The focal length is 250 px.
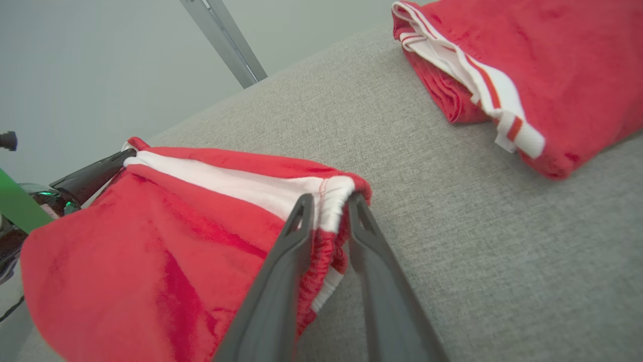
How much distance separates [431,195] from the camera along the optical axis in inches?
5.06

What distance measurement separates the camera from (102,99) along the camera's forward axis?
559 millimetres

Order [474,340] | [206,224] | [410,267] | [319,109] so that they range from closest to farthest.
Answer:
1. [474,340]
2. [410,267]
3. [206,224]
4. [319,109]

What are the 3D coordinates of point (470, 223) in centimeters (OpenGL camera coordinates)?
(6.9, -2.0, -11.4)

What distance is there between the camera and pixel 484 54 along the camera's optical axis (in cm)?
14.9

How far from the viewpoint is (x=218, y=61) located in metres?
0.544

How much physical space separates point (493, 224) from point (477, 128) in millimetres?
61

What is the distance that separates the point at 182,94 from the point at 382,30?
20.17 inches

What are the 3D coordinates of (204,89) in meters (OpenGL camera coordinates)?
(-0.280, 0.220, -0.583)

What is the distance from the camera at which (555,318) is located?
0.282ft

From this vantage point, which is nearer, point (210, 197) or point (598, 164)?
point (598, 164)

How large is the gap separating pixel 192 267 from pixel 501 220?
157 mm

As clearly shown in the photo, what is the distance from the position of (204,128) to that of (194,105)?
0.390 metres

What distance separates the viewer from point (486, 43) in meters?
0.152

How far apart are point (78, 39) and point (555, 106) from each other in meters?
0.744

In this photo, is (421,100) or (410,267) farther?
(421,100)

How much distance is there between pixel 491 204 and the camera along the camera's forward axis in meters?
0.116

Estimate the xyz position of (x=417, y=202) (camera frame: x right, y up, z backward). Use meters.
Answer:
(0.050, -0.011, -0.129)

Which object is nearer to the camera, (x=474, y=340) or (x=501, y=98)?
(x=474, y=340)

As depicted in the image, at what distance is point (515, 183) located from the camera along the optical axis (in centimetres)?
11.7

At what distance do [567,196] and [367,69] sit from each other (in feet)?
0.571

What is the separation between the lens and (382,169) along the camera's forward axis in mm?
149

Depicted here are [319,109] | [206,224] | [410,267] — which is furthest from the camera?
[319,109]
